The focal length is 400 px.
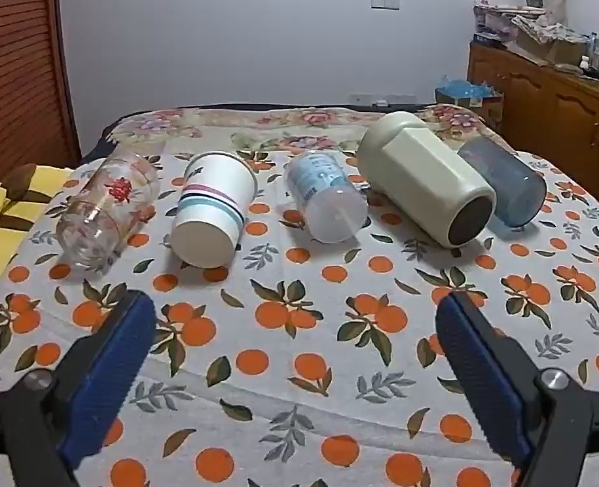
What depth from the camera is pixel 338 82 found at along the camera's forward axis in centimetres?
220.3

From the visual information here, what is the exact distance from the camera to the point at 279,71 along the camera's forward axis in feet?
6.945

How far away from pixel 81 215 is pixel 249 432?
211mm

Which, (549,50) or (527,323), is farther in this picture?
(549,50)

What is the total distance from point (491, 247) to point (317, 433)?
0.250 metres

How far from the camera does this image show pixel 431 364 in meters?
0.250

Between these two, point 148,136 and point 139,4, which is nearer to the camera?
point 148,136

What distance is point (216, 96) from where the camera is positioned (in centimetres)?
215.2

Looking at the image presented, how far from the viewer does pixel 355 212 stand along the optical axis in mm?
345

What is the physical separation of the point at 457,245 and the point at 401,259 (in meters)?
0.056

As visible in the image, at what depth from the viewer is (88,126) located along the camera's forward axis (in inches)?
83.72

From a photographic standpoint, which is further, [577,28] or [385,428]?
[577,28]

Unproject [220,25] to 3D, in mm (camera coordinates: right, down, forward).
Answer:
(-431, -1165, 1914)

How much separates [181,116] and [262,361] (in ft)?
4.185

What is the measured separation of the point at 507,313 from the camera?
0.286m

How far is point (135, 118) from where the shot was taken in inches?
52.77

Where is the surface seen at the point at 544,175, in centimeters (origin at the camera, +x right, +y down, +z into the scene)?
(35.1, -8.5, 49.1)

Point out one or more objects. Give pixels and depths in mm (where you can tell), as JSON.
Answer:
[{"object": "flowered glass", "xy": [107, 205]}, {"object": "orange-print cloth", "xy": [301, 379], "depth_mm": 241}, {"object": "clear plastic cup", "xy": [326, 196]}, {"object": "large cream tumbler", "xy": [422, 177], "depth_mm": 340}, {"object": "blue translucent cup", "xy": [504, 179], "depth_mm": 366}, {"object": "striped white paper cup", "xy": [215, 207], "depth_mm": 303}]
